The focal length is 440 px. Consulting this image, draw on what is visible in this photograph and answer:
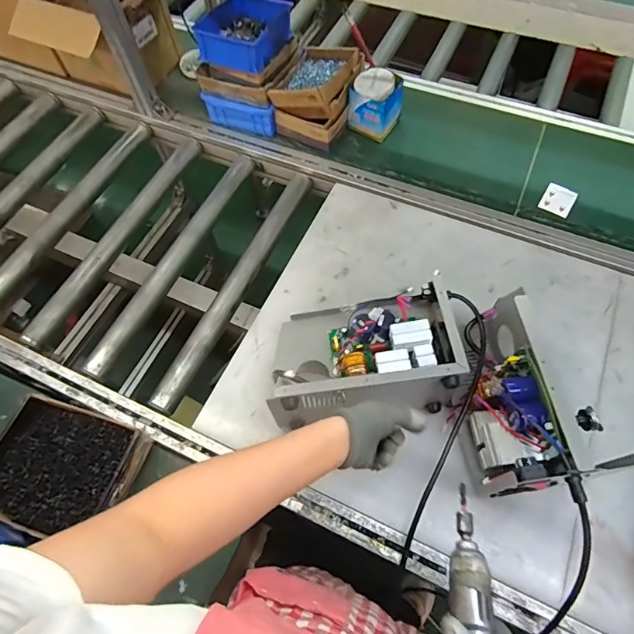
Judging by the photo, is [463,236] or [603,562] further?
[463,236]

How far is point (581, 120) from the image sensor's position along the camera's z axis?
99.0 cm

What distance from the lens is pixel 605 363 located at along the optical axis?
2.462 ft

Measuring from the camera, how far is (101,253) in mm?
913

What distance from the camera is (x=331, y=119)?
0.95m

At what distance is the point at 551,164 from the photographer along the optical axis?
3.079ft

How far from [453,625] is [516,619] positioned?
26.6cm

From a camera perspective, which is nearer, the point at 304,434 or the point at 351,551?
the point at 304,434

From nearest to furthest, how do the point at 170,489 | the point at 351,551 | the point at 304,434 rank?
the point at 170,489 → the point at 304,434 → the point at 351,551

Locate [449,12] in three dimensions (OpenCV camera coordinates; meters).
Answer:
(0.192, -0.440, 0.634)

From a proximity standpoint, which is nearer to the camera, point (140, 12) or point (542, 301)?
point (542, 301)

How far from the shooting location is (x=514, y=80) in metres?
1.97

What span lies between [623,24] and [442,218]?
0.41m

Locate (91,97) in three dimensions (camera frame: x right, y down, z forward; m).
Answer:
(-0.604, -0.587, 1.174)

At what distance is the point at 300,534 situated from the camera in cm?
124.7

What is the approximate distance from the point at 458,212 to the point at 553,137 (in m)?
0.30

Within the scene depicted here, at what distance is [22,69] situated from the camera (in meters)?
1.23

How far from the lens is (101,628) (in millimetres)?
230

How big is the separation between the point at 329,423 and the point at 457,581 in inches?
8.07

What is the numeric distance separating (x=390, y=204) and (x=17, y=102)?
1082mm

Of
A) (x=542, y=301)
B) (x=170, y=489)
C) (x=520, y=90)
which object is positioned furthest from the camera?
(x=520, y=90)

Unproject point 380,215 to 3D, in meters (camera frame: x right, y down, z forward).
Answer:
(0.132, -0.214, 0.921)

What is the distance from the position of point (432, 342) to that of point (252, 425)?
1.047 feet
